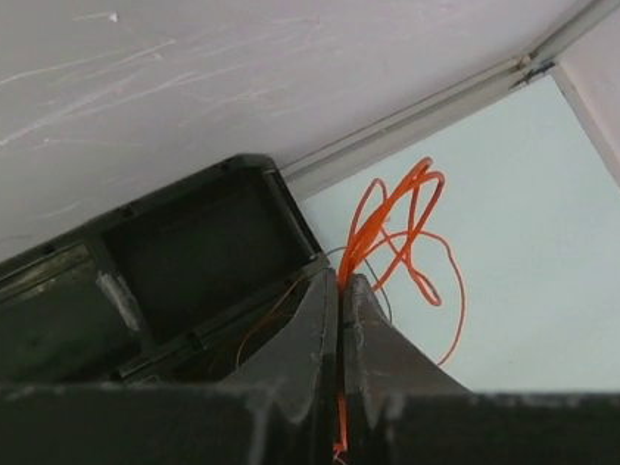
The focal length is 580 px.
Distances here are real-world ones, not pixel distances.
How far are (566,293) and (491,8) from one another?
334 millimetres

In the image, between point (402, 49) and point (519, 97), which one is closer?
point (402, 49)

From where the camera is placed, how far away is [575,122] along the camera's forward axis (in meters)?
0.68

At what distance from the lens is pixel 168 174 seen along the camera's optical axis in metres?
0.46

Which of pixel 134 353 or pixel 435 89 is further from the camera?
pixel 435 89

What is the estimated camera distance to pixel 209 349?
471 mm

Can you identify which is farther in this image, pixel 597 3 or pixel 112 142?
pixel 597 3

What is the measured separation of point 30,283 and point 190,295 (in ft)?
0.44

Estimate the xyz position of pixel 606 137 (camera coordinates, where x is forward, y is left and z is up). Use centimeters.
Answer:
(67.6, -36.2, 11.6)

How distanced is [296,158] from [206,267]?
0.16m

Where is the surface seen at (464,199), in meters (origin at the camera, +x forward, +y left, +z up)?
(0.627, -0.171, 0.037)

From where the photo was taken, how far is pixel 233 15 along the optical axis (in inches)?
10.54

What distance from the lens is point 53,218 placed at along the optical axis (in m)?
0.42

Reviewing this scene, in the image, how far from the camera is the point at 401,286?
0.59 metres

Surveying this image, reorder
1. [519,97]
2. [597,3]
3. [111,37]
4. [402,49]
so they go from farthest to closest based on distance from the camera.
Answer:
[519,97] > [597,3] > [402,49] > [111,37]

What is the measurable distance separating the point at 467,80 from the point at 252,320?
41.9 cm

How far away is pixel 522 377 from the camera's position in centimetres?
60.0

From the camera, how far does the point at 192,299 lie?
54.6 cm

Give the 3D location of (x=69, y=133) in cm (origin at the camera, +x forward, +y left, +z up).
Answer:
(30.3, 12.3, 5.1)

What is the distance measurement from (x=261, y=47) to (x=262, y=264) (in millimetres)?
283

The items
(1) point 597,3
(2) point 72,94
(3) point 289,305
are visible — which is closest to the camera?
(2) point 72,94

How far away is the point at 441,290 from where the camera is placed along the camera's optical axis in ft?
1.97

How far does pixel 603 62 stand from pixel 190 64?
0.54 m
